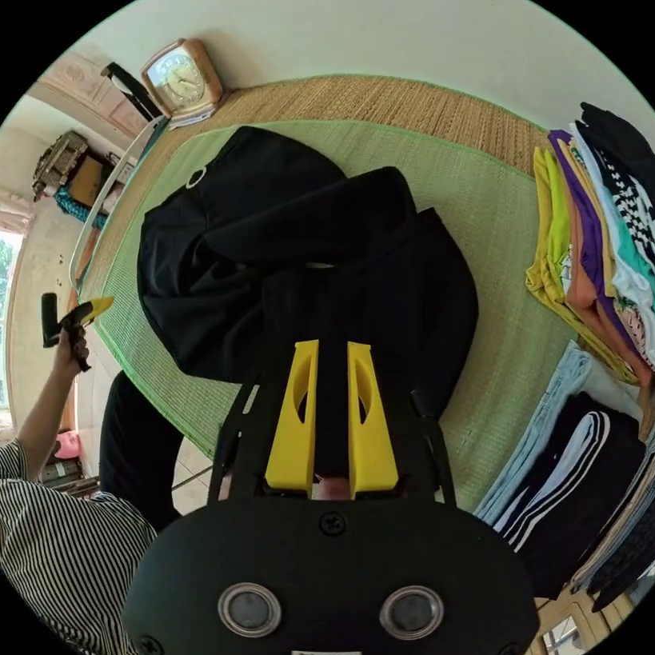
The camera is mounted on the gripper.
### Quick one: depth of point (474, 442)?
23.5 centimetres

### What's the distance to point (502, 277) from the camera position?
25.5 centimetres

### Point (523, 345) is how far from the camera?
23.5 centimetres

### Depth-wise, point (501, 344) or point (353, 540): which comes first?
point (353, 540)

### Is point (497, 266) more than 44 centimetres from where the picture was taken?
no

### What's the depth to point (486, 394)?
24.1 centimetres

